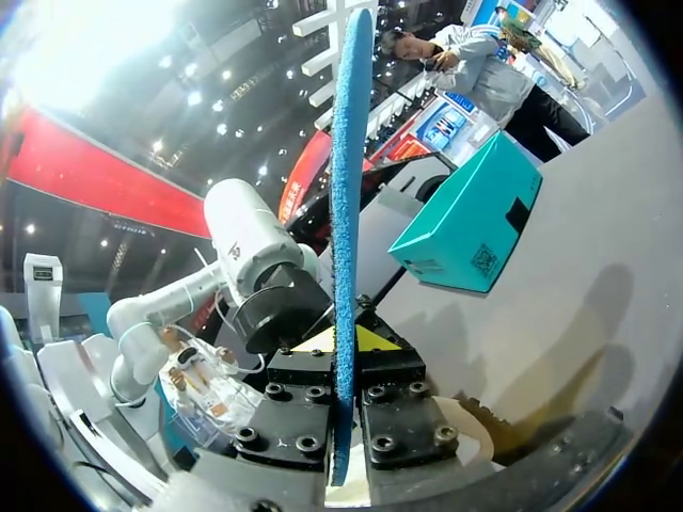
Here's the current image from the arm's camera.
What depth does the camera see the insole at (348, 213) at? (Unit: centimeters) Answer: It's 6.6 cm away.
Tell me the distance from the viewpoint to point (376, 325). (Unit: centimeters) Answer: Roughly 19.4 cm.
What's the camera's distance to point (334, 374)? (Unit: centimeters) Answer: The camera is 7.5 cm from point (334, 374).
Find the depth of point (190, 170). (Unit: centimeters) Answer: It's roughly 442.4 cm from the lens.
Using depth, how far is point (186, 111) from point (334, 374)? (Unit: centimeters) Answer: They're about 583.9 cm apart.
checking depth order, point (251, 281) or point (441, 330) nearer the camera? Answer: It's point (251, 281).
